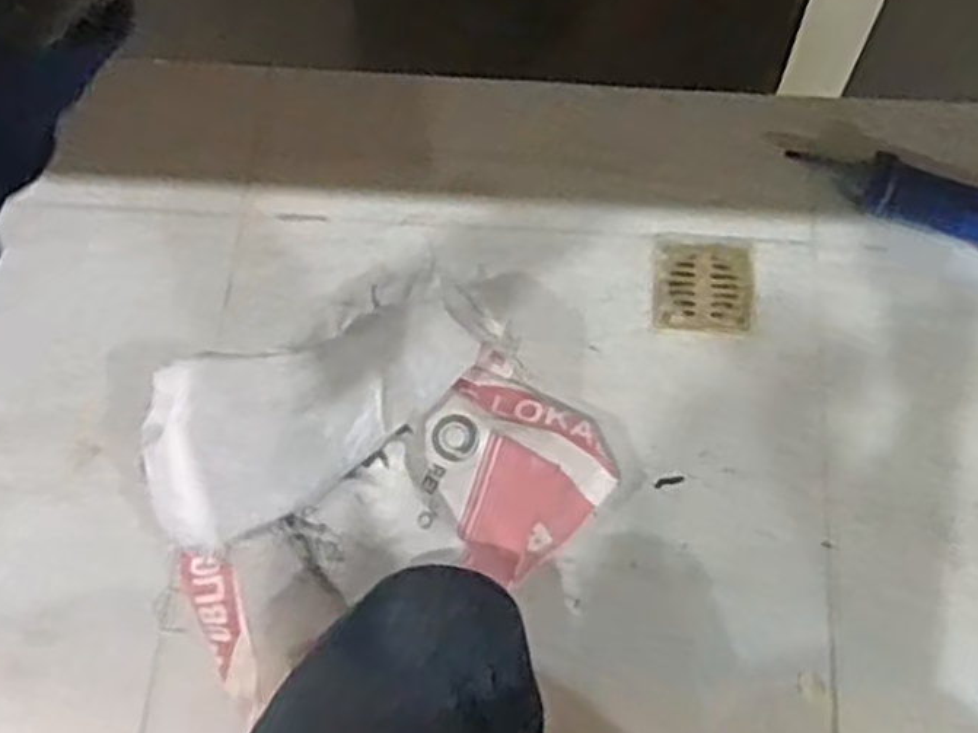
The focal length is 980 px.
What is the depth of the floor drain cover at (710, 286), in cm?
102.3
